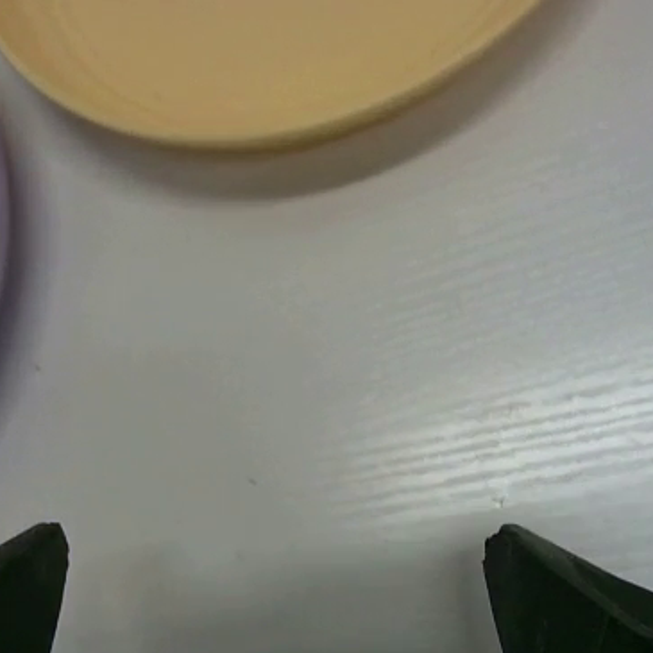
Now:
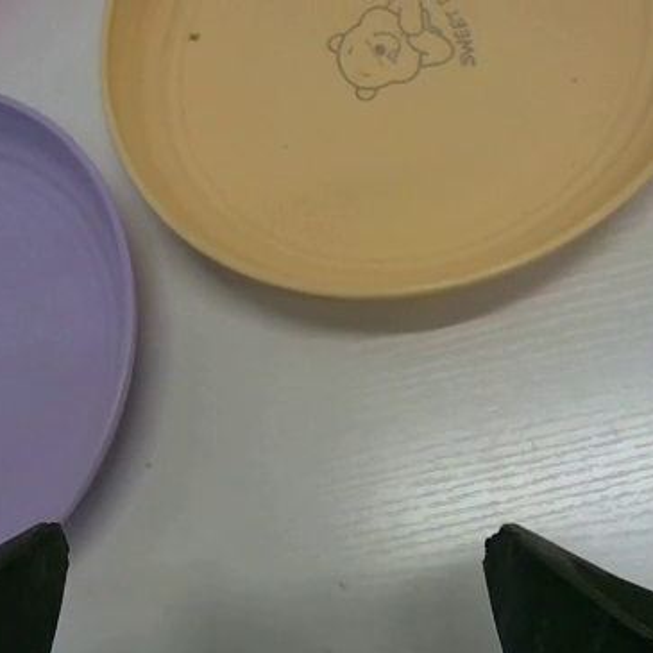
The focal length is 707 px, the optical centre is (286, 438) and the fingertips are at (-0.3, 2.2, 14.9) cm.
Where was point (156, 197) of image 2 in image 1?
[20, 56]
